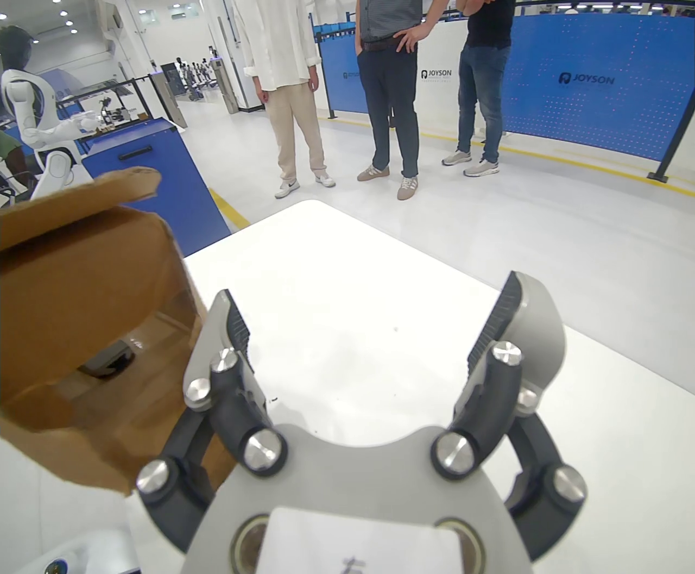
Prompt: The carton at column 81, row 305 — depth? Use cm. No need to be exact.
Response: approximately 8 cm

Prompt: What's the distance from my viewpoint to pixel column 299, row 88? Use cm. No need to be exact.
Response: approximately 192 cm

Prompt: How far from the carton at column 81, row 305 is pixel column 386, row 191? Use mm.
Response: approximately 2333 mm

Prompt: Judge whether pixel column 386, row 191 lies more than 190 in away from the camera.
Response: no

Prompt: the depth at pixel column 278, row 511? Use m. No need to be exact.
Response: approximately 0.05 m

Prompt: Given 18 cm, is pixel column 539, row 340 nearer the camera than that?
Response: yes

